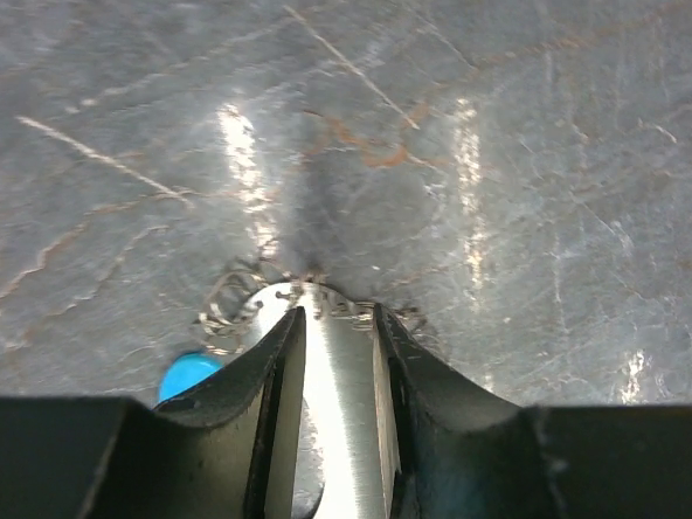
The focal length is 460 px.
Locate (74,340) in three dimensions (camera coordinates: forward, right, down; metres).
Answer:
(0.199, -0.119, 0.036)

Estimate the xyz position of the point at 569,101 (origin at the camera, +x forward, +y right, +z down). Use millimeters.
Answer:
(163, 80, -56)

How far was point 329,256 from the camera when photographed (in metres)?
0.18

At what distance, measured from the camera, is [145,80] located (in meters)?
0.16

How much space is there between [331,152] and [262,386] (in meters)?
0.10

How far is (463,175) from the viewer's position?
0.567 ft

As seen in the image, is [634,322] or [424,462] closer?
[424,462]

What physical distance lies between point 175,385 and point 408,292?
4.33 inches

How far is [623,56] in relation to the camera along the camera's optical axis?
0.16m

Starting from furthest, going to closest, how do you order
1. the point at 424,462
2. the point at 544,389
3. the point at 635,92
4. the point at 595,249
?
the point at 544,389 → the point at 595,249 → the point at 635,92 → the point at 424,462

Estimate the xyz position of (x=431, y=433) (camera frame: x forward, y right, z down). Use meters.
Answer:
(0.060, 0.011, 0.023)

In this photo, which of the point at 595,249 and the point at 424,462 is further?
the point at 595,249

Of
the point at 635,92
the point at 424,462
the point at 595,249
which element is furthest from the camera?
the point at 595,249

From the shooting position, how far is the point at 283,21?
151 millimetres

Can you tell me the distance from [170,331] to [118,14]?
0.12 meters

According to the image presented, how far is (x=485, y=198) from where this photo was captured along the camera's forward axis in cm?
17.6

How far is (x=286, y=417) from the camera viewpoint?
0.353 feet

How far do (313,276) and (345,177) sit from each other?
43 mm

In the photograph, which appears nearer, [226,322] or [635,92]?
[635,92]

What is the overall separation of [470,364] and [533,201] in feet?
0.26

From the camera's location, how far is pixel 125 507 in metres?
0.04

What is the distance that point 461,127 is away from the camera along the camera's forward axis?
166mm
